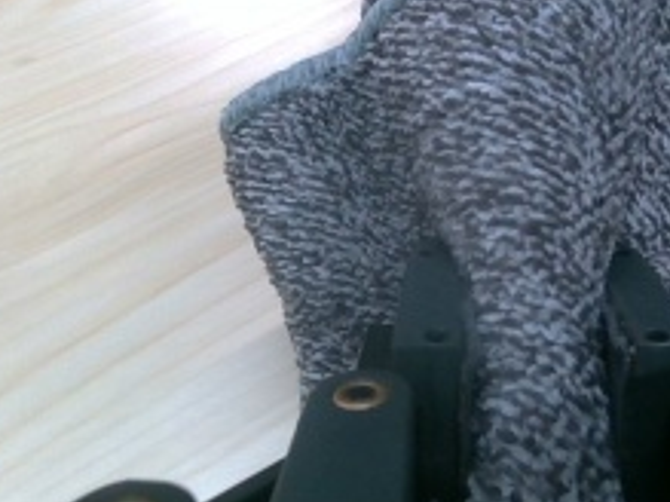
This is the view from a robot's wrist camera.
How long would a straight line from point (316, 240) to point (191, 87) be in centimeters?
13.8
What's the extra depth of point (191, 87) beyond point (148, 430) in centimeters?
4.7
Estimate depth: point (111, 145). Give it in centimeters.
21.8
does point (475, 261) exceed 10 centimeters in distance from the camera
No
